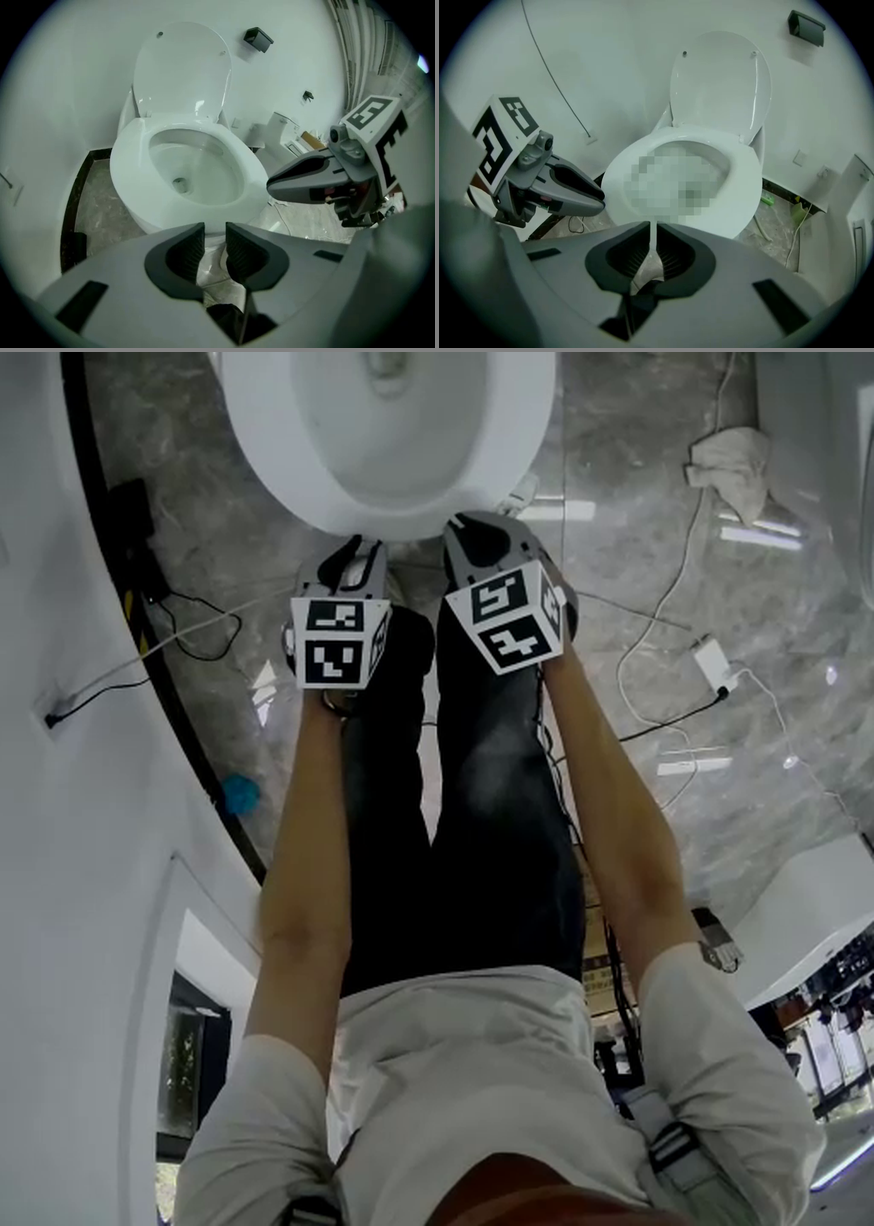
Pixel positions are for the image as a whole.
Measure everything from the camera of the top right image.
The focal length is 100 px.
Query: How far off is pixel x=600, y=154 from whoever took this picture?
A: 45.8 inches
B: 29.3 inches
C: 111.8 inches
D: 71.6 inches
Result: B: 29.3 inches
Query: Distance, pixel x=744, y=132 to pixel x=734, y=143?
A: 2.8 inches
B: 9.9 inches
C: 5.3 inches
Result: A: 2.8 inches
Query: From where this photo was taken, how far away is pixel x=686, y=94?
A: 6.9 inches
B: 13.6 inches
Result: B: 13.6 inches
Query: Is pixel x=599, y=110 more remote from the camera than pixel x=727, y=111?
A: No
B: Yes
Result: B: Yes
Query: For this image, is the camera closer to pixel x=744, y=132 or not, when compared with pixel x=620, y=140?
A: No
B: Yes
Result: B: Yes
